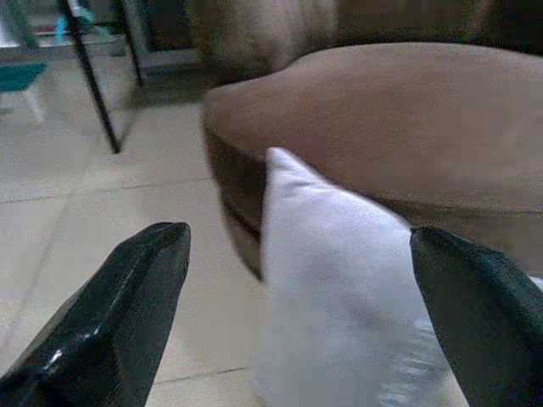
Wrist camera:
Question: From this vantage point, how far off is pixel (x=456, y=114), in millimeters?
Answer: 420 mm

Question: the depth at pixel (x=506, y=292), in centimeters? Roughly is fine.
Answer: 6 cm

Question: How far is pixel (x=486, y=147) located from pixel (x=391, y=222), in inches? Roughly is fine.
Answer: 7 in

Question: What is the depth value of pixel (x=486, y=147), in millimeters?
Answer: 387 mm

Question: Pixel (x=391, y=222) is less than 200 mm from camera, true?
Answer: No

